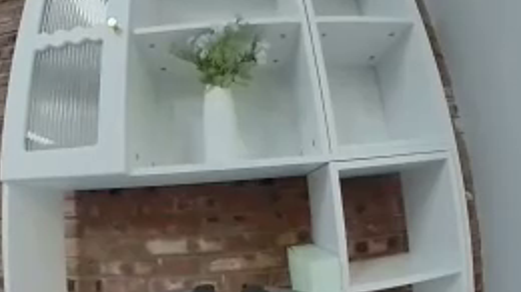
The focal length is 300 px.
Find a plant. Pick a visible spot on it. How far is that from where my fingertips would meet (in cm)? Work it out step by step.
Where the fingertips would meet: at (209, 287), depth: about 10.7 cm
Plant: at (227, 57), depth: about 63.5 cm
Forward = object depth - fingertip depth = 63.5 - 10.7 = 52.8 cm
Right of the fingertips: about 0.6 cm
Down from the fingertips: about -24.3 cm
Total distance = sqrt(forward^2 + right^2 + down^2) = sqrt(52.8^2 + 0.6^2 + (-24.3)^2) = 58.1 cm
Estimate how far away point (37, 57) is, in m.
0.647
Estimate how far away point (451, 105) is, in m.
0.954
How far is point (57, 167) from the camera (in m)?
0.581
